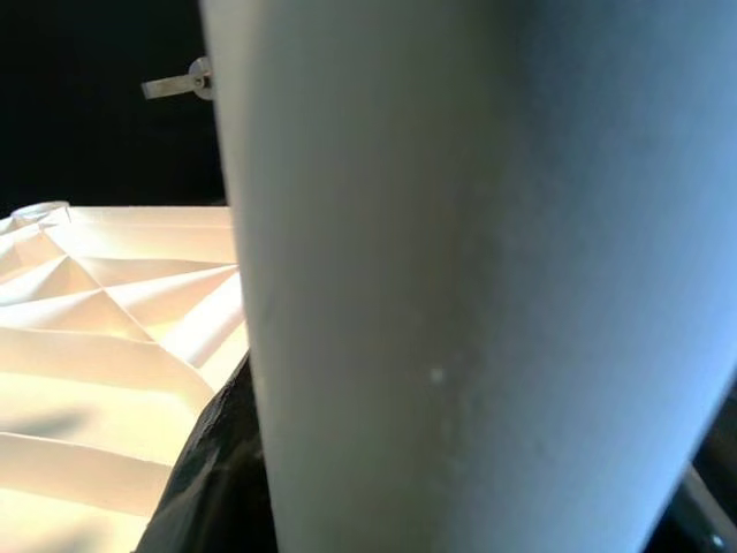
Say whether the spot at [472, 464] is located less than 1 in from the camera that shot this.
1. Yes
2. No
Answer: 2
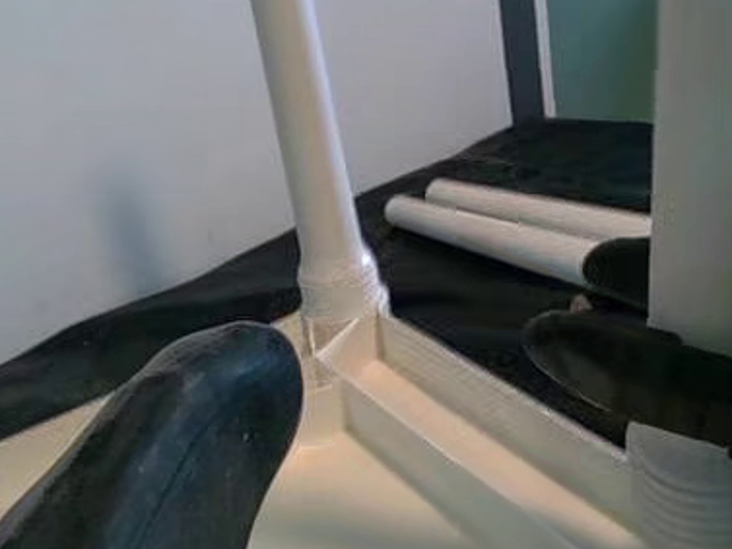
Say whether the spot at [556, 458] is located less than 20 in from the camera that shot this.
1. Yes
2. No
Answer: 1
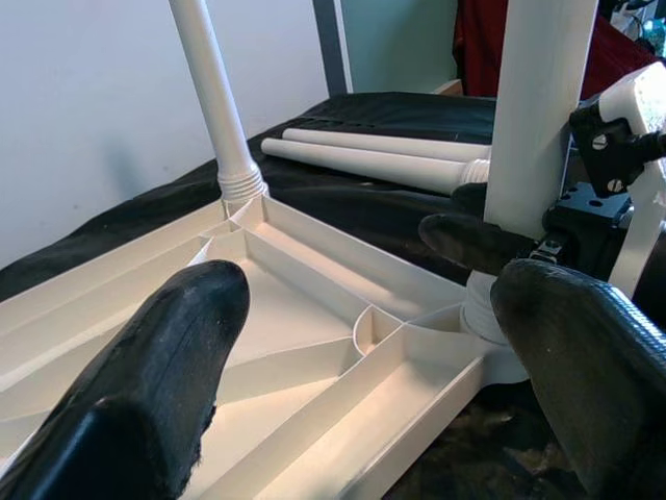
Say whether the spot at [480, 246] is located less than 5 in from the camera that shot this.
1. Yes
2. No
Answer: 2
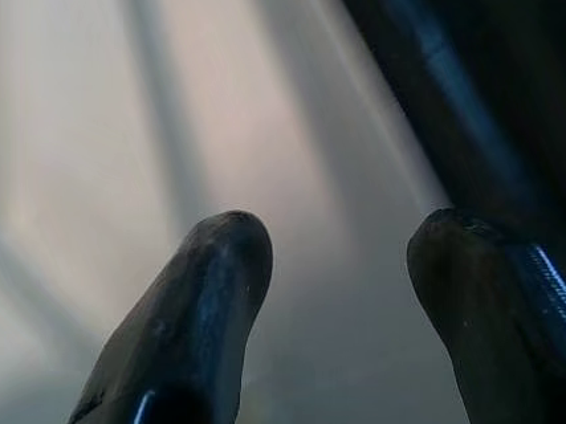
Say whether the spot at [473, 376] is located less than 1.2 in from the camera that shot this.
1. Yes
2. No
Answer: 2
